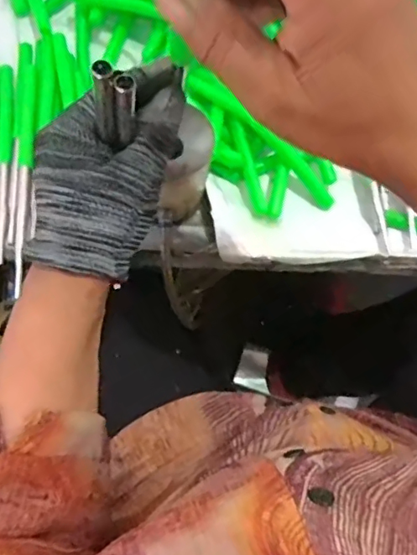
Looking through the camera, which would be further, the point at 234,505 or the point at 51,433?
the point at 51,433

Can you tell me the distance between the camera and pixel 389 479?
0.975ft

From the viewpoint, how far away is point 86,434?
1.024 feet

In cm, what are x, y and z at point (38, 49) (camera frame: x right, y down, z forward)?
(-16.5, -22.1, 52.0)

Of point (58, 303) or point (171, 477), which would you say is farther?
point (171, 477)

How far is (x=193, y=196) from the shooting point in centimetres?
47.5

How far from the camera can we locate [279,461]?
314mm

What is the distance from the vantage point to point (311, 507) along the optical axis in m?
0.267

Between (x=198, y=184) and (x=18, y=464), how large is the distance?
26.6cm

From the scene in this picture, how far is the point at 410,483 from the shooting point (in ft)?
0.969

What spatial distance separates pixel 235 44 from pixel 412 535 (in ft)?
0.739

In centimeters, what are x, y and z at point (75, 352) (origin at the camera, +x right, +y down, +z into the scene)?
(-7.3, 4.1, 30.2)

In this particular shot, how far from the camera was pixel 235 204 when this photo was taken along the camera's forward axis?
0.500m

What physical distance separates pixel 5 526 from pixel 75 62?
41.3 cm

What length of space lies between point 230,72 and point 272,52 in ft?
0.057

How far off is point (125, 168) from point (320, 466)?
0.618 ft

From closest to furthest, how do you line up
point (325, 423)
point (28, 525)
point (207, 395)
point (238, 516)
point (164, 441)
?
point (238, 516), point (28, 525), point (325, 423), point (164, 441), point (207, 395)

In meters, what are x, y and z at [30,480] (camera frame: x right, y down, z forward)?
(-0.094, 0.107, 0.289)

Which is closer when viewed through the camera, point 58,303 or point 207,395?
point 58,303

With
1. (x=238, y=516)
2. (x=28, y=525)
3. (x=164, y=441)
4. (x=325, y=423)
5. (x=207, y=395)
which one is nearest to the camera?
(x=238, y=516)

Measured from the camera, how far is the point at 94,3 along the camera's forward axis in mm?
504

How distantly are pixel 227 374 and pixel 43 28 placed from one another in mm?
670

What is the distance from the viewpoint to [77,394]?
0.305m
